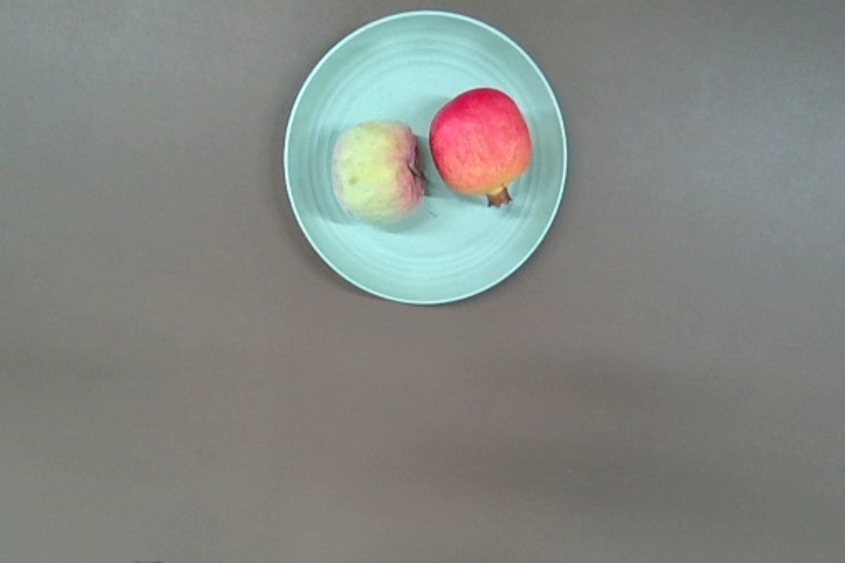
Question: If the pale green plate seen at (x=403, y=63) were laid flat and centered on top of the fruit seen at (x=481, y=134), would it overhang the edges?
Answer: Yes.

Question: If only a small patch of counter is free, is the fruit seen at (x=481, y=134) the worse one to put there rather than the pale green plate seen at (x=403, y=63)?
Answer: No.

